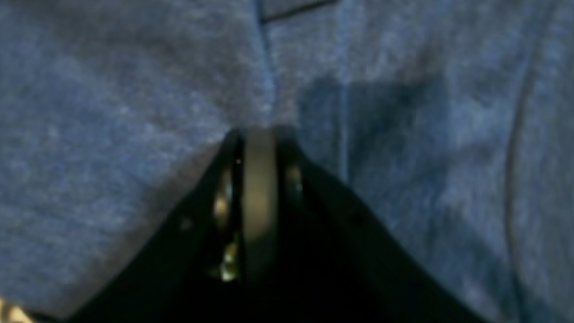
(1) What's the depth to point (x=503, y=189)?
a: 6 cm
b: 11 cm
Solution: b
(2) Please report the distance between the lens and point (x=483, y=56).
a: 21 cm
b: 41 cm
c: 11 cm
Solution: c
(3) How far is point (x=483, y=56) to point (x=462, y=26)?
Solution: 1 cm
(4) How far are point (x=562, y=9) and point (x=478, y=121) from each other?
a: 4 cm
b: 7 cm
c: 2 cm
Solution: a
